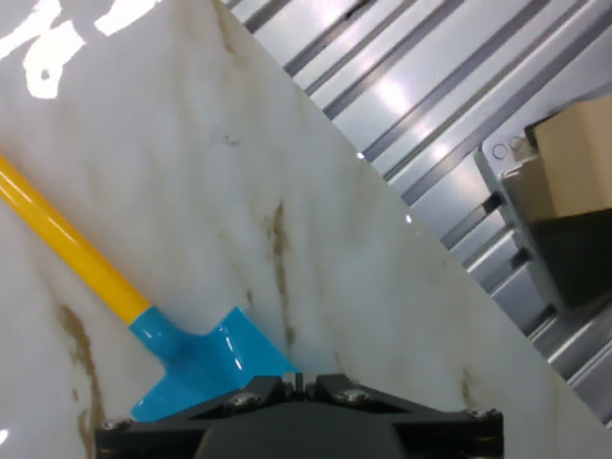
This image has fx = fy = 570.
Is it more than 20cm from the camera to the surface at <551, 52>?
yes
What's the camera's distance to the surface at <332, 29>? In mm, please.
393mm
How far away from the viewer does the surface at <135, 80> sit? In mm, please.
387mm
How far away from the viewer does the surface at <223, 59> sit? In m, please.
0.388m
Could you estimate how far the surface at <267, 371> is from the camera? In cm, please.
36.4cm
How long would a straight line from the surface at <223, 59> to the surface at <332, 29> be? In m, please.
0.077m
